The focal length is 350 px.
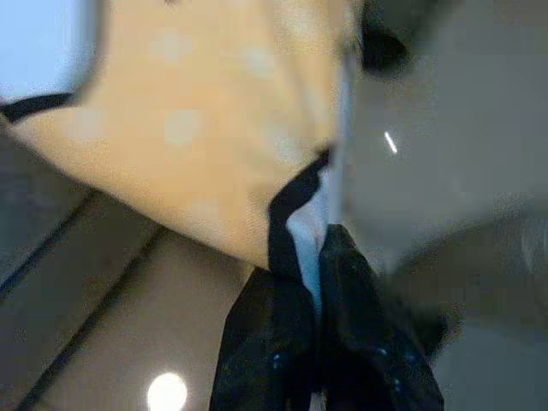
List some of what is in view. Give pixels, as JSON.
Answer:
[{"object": "floor", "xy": [103, 342]}]

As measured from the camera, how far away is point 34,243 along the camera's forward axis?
0.382m

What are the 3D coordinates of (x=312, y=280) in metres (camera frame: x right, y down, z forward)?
(0.008, 0.015, 0.072)

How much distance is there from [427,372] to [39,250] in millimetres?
451

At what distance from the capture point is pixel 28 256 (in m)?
0.384

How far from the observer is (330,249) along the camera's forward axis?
2.96 inches

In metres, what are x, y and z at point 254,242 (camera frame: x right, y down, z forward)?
(-0.005, 0.008, 0.080)

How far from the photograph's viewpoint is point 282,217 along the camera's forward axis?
0.074 metres

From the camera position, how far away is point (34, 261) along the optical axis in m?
0.397

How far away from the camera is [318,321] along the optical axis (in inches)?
2.71

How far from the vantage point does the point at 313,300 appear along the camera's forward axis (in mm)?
70

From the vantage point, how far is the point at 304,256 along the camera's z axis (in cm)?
7.3
